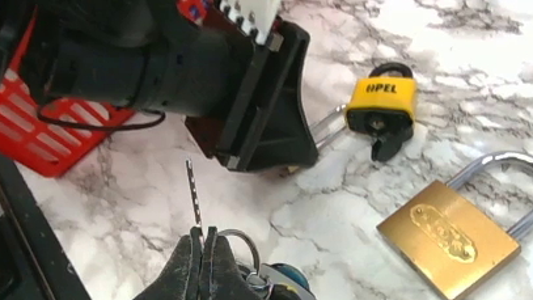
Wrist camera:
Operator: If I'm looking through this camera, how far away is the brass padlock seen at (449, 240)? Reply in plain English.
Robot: The camera is separated from the brass padlock seen at (449, 240) by 11.8 inches.
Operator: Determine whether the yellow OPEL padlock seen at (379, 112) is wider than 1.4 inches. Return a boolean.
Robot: true
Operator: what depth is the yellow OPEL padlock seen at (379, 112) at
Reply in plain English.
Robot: The estimated depth of the yellow OPEL padlock seen at (379, 112) from the camera is 14.3 inches.
